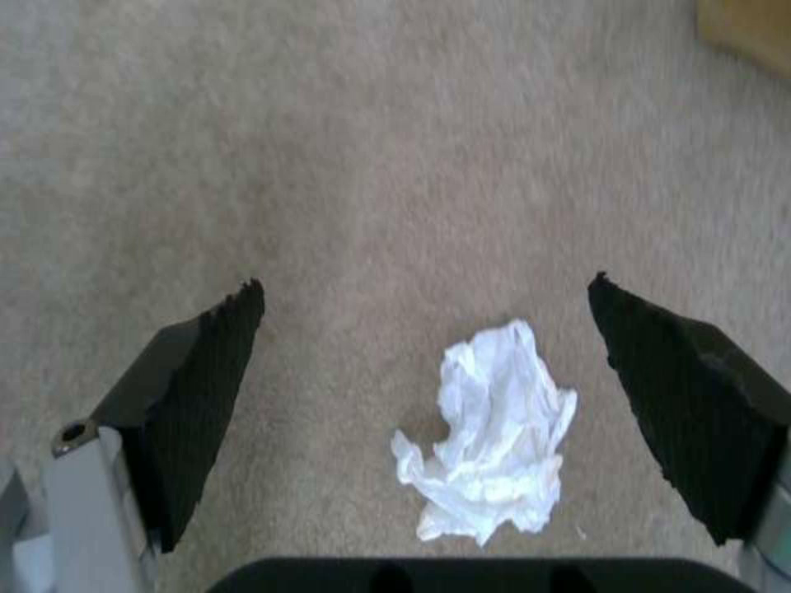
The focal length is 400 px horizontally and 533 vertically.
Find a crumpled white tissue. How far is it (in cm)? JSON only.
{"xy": [485, 436], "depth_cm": 21.1}
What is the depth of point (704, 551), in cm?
20.1
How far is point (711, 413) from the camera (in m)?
0.08
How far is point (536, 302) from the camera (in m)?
0.22
